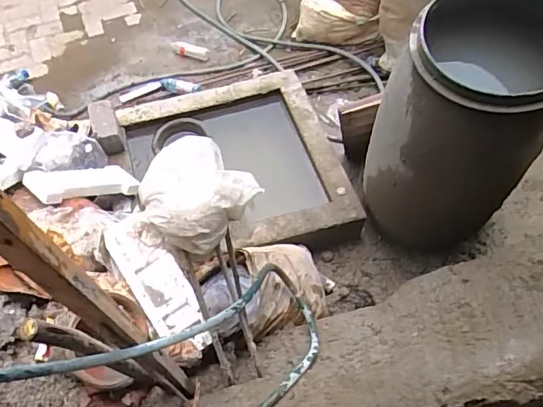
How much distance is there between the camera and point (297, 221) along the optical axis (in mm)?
1884

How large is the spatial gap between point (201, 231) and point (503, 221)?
1.39 metres

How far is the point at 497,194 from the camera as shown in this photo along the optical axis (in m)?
1.66

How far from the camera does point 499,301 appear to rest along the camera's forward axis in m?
1.42

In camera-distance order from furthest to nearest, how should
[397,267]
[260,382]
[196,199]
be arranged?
[397,267] > [260,382] > [196,199]

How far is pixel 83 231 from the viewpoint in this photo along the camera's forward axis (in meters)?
1.58

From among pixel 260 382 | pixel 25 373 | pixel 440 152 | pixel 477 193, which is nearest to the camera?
pixel 25 373

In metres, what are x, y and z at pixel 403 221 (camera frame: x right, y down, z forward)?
(0.491, 0.070, 1.890)

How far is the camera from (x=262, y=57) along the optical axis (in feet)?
8.79

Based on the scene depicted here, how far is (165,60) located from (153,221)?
1.94 metres

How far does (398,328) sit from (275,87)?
1.29 meters

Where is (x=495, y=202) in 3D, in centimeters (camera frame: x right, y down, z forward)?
(74.3, -0.1, 170.8)

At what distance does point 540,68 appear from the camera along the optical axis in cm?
150.4

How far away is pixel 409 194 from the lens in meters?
1.79

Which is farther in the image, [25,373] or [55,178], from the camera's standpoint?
[55,178]

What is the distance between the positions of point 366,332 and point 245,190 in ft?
2.18

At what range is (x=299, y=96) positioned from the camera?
2.25 metres

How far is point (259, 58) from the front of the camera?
2677mm

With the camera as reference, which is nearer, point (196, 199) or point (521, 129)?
point (196, 199)

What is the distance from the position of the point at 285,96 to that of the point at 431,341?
50.45 inches

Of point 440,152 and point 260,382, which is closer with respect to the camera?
point 260,382

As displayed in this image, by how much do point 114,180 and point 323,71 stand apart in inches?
49.65

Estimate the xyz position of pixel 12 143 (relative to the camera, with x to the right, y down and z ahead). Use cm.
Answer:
(-87.8, -20.5, 164.9)
